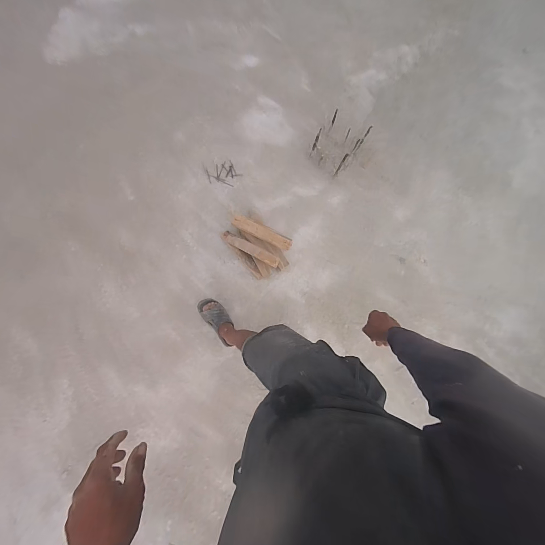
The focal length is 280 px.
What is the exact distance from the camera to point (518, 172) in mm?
1607

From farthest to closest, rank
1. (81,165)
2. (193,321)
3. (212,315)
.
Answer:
(81,165) > (193,321) > (212,315)

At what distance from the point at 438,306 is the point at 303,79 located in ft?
5.197

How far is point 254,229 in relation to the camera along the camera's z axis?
143.5cm

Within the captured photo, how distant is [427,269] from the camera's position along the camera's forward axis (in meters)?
1.563

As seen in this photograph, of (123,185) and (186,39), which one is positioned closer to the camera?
(123,185)

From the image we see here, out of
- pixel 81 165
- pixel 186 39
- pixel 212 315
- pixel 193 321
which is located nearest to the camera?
pixel 212 315

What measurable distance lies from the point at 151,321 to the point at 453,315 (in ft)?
5.481

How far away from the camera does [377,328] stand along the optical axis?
70.0 centimetres

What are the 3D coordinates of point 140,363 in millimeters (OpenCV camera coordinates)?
(-722, 499, 1523)

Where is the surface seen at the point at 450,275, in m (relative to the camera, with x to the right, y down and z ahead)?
(0.981, 0.019, 1.534)

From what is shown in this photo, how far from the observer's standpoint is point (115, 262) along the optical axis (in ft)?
5.219

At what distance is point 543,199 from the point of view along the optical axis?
5.110 ft

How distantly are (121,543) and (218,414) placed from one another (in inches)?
49.42

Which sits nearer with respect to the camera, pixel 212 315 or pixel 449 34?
pixel 212 315

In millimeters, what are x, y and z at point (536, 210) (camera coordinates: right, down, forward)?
(1491, -353, 1570)

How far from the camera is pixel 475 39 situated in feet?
5.977

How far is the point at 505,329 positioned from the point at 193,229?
1821 mm

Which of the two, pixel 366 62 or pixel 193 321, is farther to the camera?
pixel 366 62

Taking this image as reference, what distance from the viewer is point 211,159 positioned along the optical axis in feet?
5.473

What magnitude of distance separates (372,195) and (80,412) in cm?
199.0

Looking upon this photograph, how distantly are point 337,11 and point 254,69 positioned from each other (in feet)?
2.593

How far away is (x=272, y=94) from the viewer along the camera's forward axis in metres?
1.744
